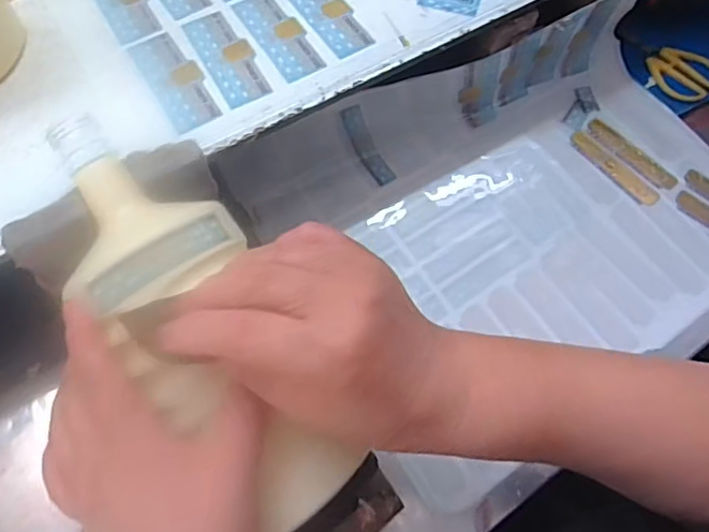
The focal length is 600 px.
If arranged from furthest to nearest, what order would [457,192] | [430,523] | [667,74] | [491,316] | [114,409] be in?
[667,74]
[457,192]
[491,316]
[430,523]
[114,409]

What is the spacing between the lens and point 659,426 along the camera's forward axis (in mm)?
319

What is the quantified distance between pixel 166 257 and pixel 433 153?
0.936ft

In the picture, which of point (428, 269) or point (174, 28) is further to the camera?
point (428, 269)

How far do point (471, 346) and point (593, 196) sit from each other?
10.97 inches

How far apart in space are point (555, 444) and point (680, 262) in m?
0.280

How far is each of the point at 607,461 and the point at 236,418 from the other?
0.185 metres

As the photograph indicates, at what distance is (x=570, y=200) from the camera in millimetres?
529

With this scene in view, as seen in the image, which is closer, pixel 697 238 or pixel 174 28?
pixel 174 28

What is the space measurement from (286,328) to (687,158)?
0.469 m

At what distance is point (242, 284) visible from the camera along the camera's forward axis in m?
0.269

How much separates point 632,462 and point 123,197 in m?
0.306

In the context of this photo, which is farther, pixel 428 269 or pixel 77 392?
pixel 428 269

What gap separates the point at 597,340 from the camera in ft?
1.551

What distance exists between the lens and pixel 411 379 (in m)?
0.283

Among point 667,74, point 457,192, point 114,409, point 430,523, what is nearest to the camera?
point 114,409

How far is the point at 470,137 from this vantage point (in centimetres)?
55.4

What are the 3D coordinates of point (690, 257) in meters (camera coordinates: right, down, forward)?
(0.284, -0.010, 0.512)

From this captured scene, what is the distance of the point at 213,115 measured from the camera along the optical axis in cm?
40.4

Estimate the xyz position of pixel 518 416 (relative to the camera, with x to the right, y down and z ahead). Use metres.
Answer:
(0.079, 0.070, 0.306)

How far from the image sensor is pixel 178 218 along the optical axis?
0.344 metres

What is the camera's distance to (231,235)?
350 millimetres

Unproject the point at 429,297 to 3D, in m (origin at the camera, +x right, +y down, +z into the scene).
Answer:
(0.059, 0.022, 0.484)
